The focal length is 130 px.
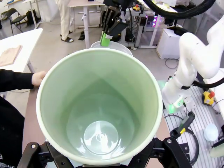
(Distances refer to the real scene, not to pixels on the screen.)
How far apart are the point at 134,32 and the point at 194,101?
1.650 meters

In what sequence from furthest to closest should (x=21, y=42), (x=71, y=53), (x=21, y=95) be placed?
1. (x=71, y=53)
2. (x=21, y=95)
3. (x=21, y=42)

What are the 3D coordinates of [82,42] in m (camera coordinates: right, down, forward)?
(-0.518, -0.850, 2.299)

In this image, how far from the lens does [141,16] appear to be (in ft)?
5.615

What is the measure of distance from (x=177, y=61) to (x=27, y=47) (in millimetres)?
2354

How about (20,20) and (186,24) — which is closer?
(20,20)

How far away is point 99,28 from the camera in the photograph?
2712 millimetres

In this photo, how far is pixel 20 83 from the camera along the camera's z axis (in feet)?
1.578

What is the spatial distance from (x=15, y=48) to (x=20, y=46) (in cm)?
6.5

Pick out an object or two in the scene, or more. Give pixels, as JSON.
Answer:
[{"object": "cup", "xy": [100, 105]}]

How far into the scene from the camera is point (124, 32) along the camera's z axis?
6.290ft

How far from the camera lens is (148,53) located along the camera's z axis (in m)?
2.209

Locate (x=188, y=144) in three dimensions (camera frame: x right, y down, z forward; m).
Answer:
(0.422, 0.310, 0.540)

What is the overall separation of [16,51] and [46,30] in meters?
2.320

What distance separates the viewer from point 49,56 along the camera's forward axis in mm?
2034

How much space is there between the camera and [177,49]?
1951 mm

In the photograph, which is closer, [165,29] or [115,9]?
[115,9]

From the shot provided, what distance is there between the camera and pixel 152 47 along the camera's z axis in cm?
230.6
